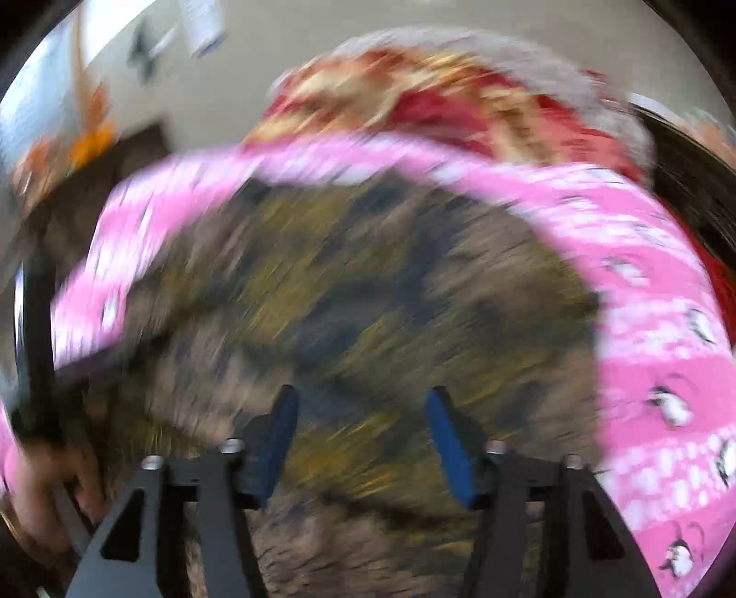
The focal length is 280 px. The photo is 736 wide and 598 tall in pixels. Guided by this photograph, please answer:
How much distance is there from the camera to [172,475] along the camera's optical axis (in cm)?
5.7

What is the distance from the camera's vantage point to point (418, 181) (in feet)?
0.688

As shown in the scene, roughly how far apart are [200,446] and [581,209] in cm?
40.6

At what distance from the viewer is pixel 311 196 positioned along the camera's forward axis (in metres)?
0.212

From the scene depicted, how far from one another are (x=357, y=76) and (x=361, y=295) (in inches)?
23.49

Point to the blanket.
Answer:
(658, 368)

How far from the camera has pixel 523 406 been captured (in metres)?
0.123

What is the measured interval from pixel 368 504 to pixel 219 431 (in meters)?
0.091

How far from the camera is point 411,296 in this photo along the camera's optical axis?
6.64 inches

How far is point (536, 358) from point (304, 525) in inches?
5.80

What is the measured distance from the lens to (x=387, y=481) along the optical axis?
119 mm

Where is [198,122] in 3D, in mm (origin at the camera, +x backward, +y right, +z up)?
(-1040, -871, 1030)

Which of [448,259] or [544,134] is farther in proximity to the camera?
[544,134]

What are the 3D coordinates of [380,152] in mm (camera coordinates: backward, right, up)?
(-310, 21, 204)

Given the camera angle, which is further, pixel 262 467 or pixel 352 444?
pixel 352 444

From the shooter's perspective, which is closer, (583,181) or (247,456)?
(247,456)

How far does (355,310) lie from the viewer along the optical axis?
166mm

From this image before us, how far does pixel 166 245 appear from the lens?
22.6 cm
